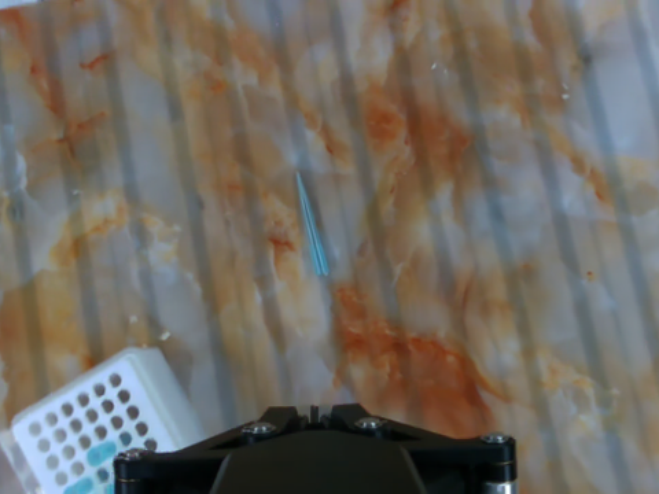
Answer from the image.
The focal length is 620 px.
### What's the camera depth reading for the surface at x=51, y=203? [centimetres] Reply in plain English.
The distance from the camera to the surface at x=51, y=203 is 43.1 centimetres.

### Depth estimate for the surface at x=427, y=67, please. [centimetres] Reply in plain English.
From where the picture was taken, the surface at x=427, y=67 is about 43.1 centimetres away.

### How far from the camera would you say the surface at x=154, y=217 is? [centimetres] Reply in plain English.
The surface at x=154, y=217 sits 42.7 centimetres from the camera.

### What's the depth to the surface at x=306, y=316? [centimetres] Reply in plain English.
From the viewpoint of this photo, the surface at x=306, y=316 is 41.5 centimetres away.

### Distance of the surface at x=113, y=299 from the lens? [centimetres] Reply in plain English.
From where the picture was taken, the surface at x=113, y=299 is about 42.2 centimetres away.

